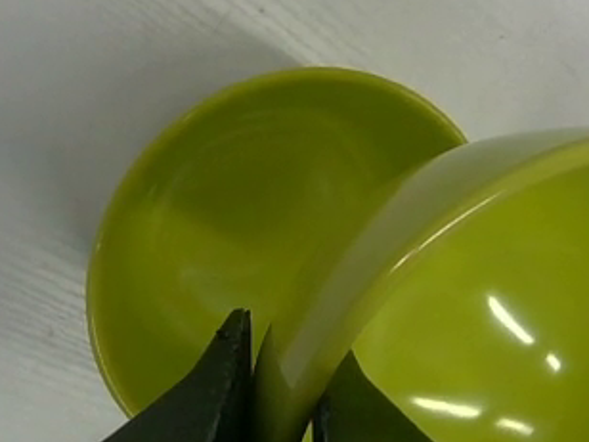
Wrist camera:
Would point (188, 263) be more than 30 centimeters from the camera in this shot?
no
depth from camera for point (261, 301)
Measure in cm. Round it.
23
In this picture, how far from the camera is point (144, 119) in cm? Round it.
22
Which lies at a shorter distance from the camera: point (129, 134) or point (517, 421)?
point (517, 421)
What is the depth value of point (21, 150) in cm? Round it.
21
